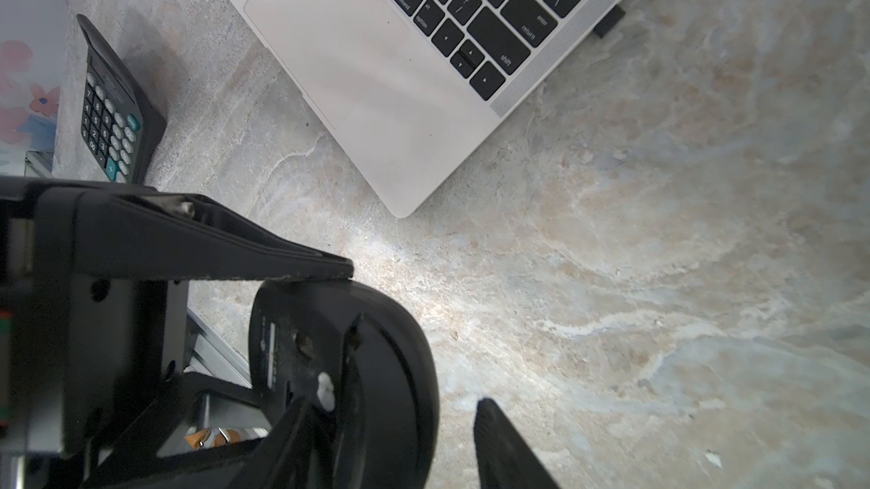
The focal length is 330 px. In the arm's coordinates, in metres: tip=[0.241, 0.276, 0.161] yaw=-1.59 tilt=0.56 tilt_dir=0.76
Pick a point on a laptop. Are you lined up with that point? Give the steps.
Laptop: pixel (416, 27)
Where the gripper would land: (399, 417)
Gap right in the picture ≈ -0.049 m, ignoring height (the point only appears right of the landing spot because of the viewpoint)
Gap up in the picture ≈ 0.168 m
Picture right, in the arm's axes = (cos(yaw), sin(yaw)) = (cos(-1.59), sin(-1.59)) = (-0.019, -1.000)
Picture up, in the arm's axes = (-sin(yaw), cos(yaw)) = (1.000, -0.019)
Move = gap right × picture right + gap up × picture up = -0.049 × (-0.019, -1.000) + 0.168 × (1.000, -0.019) = (0.169, 0.046) m
New position = tip + move = (0.241, 0.276) + (0.169, 0.046) = (0.410, 0.322) m
Length of the move = √(0.169² + 0.046²) = 0.175 m
Lined up (within 0.02 m)? 0.175 ≥ 0.02, so no
